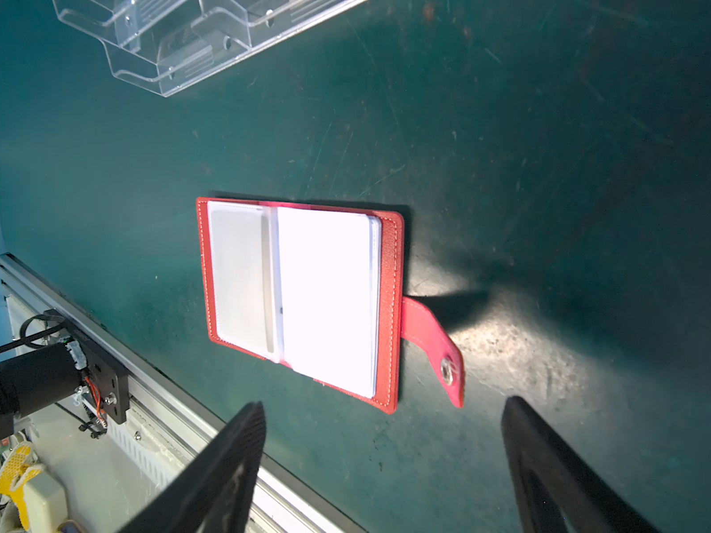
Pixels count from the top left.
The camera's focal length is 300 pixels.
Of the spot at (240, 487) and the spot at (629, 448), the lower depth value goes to the spot at (240, 487).
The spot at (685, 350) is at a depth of 102 mm.
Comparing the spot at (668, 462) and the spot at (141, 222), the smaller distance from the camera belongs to the spot at (668, 462).
